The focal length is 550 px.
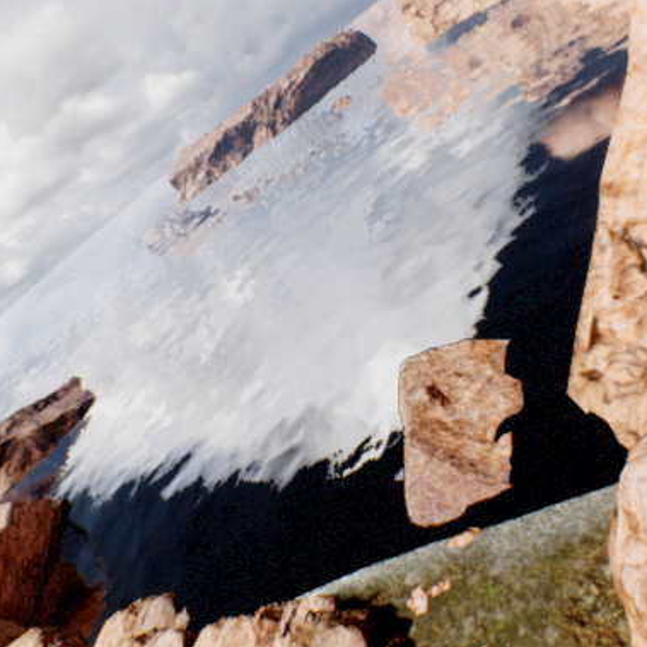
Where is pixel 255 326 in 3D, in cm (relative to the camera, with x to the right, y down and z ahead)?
(-919, 5, 7221)

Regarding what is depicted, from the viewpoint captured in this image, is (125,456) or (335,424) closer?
(335,424)

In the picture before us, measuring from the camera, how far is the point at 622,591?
21.7 m

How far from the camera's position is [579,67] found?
67.5 meters

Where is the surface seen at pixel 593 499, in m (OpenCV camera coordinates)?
(12.99, 8.27, 28.58)

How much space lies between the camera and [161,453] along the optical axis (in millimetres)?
62425

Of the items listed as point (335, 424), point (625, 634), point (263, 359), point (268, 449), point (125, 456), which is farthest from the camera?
point (125, 456)

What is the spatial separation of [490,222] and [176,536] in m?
40.6

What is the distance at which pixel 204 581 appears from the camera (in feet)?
139

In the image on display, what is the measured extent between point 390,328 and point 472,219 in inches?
609

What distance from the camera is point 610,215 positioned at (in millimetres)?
32033

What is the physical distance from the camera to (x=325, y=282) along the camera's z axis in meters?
68.4

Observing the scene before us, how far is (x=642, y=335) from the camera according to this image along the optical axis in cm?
2953

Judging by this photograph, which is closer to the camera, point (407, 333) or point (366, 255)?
point (407, 333)

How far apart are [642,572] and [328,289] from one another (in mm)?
48722

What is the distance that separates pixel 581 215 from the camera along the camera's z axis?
4544 centimetres

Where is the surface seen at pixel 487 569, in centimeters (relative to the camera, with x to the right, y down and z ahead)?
(776, 1155, 2847)

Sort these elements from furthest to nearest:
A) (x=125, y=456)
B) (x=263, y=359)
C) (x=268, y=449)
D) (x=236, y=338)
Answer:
(x=236, y=338), (x=125, y=456), (x=263, y=359), (x=268, y=449)

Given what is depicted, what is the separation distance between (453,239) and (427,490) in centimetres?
2931

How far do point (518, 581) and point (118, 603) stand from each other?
114 feet

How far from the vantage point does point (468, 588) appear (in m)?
28.1

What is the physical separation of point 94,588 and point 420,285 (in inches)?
1593
